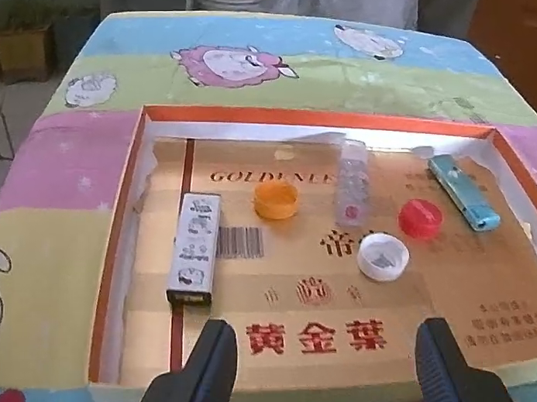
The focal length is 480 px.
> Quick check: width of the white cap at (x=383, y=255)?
~3.1 centimeters
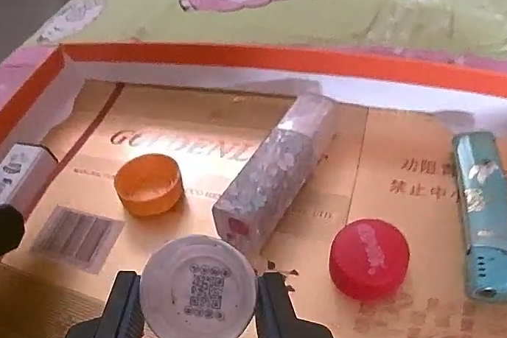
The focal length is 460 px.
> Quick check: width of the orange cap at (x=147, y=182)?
~2.9 centimeters
